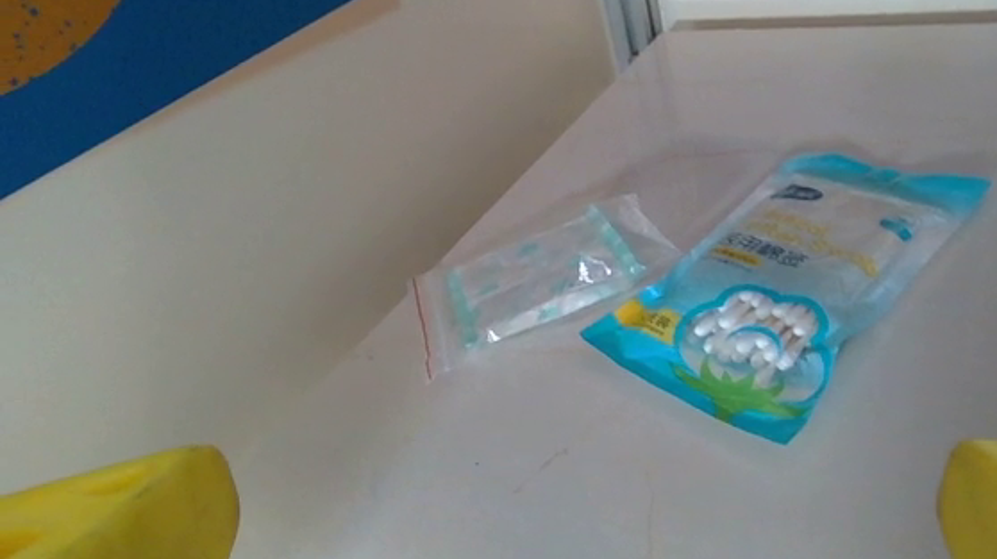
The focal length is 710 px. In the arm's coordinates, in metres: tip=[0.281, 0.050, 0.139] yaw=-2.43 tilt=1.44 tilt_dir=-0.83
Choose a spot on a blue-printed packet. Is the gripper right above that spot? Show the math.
Blue-printed packet: at (804, 283)
Spot straight below the gripper: below the picture
Offset right in the picture ≈ 0.068 m
Offset up in the picture ≈ 0.161 m
Picture right, in the arm's axes = (cos(yaw), sin(yaw)) = (cos(-2.43), sin(-2.43)) = (-0.757, -0.653)
Picture up, in the arm's axes = (-sin(yaw), cos(yaw)) = (0.653, -0.757)
Move = offset right × picture right + offset up × picture up = 0.068 × (-0.757, -0.653) + 0.161 × (0.653, -0.757) = (0.054, -0.166) m
New position = tip + move = (0.281, 0.050) + (0.054, -0.166) = (0.335, -0.116) m
Distance to move = √(0.054² + (-0.166)²) = 0.175 m
Lined up (within 0.02 m)? 0.175 ≥ 0.02, so no
